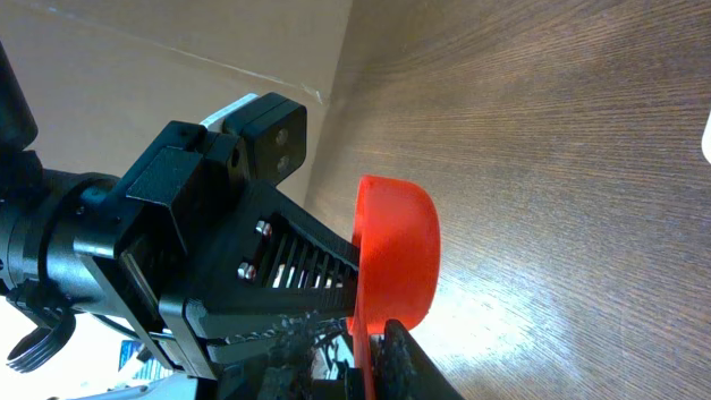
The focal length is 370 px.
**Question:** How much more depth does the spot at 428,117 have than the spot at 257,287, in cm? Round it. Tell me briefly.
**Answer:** 27 centimeters more distance.

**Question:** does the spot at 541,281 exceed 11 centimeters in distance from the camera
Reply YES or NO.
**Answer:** YES.

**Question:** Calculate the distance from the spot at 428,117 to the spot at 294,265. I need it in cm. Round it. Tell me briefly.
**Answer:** Close to 29 centimeters.

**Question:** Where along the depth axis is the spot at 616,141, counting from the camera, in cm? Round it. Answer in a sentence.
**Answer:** The depth is 20 centimeters.

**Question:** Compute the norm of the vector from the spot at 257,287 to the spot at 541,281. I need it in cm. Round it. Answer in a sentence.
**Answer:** The distance is about 18 centimeters.

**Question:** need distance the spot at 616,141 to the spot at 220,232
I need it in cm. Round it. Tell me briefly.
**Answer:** Roughly 20 centimeters.

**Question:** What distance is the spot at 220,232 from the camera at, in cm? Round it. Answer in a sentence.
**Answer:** It's about 14 centimeters away.

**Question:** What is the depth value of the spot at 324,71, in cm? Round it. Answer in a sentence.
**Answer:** I'd estimate 81 centimeters.

